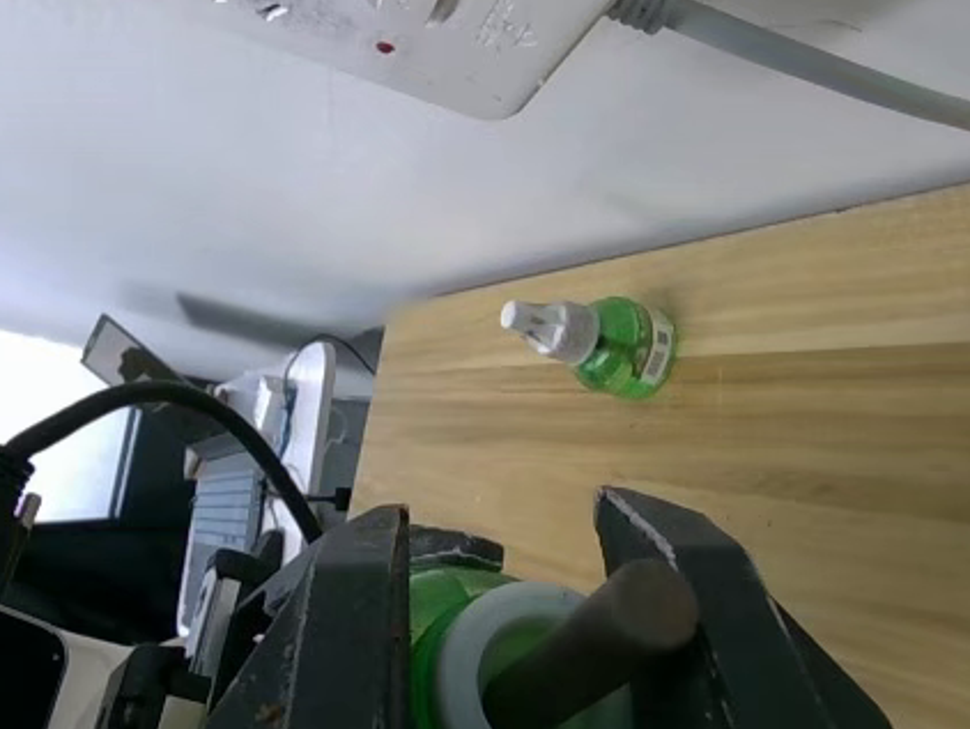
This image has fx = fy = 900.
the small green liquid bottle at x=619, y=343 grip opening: 3.6 cm
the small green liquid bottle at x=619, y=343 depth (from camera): 40.2 cm
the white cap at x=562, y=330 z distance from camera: 39.2 cm
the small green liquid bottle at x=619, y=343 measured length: 8.0 cm
